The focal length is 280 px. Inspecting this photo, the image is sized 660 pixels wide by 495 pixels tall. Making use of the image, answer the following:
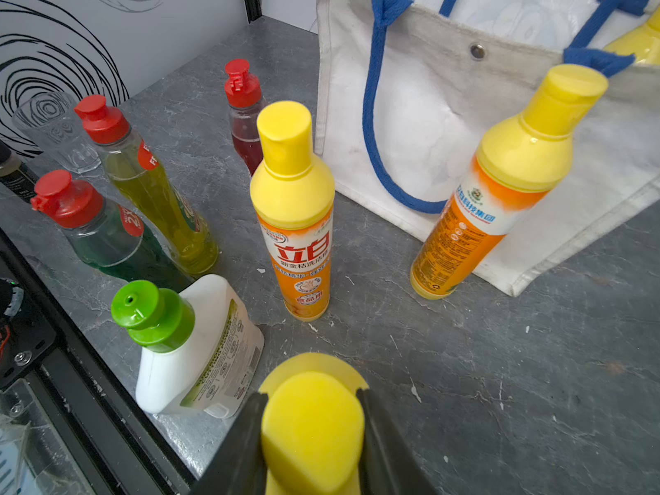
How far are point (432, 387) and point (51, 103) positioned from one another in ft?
2.56

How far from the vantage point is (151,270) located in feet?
0.71

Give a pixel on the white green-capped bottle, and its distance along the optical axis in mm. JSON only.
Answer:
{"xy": [197, 347], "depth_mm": 165}

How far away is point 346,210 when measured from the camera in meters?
0.41

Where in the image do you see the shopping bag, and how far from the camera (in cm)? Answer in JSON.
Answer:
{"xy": [416, 128], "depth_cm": 30.8}

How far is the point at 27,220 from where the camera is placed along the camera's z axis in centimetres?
39.1

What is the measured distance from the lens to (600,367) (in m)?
0.32

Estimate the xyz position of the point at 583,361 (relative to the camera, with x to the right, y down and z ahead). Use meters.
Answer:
(0.272, 0.115, 0.318)

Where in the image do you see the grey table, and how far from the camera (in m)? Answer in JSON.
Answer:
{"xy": [524, 386], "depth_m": 0.304}

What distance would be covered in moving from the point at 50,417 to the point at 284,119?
14.93 inches

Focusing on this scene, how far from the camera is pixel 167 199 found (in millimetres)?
260

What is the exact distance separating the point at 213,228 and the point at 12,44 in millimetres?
461

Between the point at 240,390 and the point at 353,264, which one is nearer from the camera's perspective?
the point at 240,390

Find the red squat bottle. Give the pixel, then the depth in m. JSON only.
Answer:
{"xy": [244, 128], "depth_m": 0.245}

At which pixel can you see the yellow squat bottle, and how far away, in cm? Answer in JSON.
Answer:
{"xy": [155, 192], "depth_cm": 24.8}

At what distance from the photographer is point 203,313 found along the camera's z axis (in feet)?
0.56

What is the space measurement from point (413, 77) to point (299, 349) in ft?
0.95

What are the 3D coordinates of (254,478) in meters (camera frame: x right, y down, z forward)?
(-0.020, 0.056, 0.072)

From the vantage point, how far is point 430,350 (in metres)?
0.32

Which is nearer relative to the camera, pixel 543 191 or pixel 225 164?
pixel 543 191

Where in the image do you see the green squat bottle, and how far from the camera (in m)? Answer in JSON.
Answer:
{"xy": [111, 239], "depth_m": 0.188}

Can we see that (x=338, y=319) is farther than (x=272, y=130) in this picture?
Yes

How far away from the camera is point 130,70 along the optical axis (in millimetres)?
578
